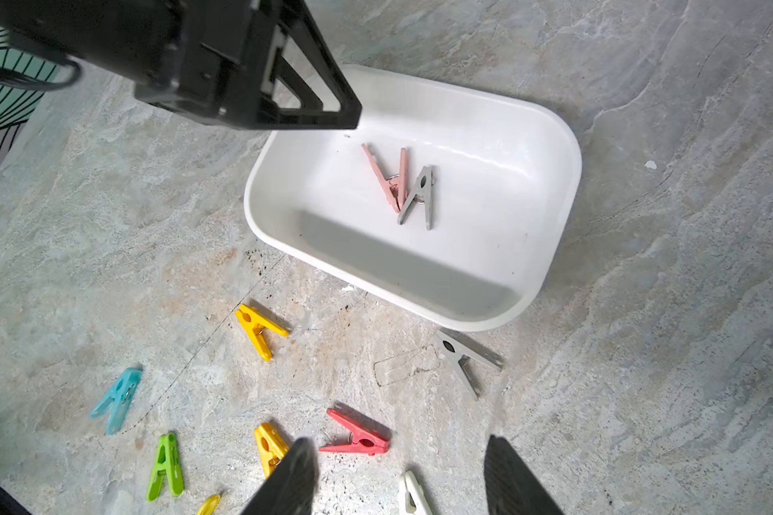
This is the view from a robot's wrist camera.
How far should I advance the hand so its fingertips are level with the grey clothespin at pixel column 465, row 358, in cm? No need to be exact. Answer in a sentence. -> The forward distance from the fingertips along the approach axis to the grey clothespin at pixel column 465, row 358 is 15cm.
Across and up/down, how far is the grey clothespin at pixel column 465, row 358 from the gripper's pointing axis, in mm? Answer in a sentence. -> The alignment correction needed for the grey clothespin at pixel column 465, row 358 in the end effector's frame is 56mm to the right and 93mm down.
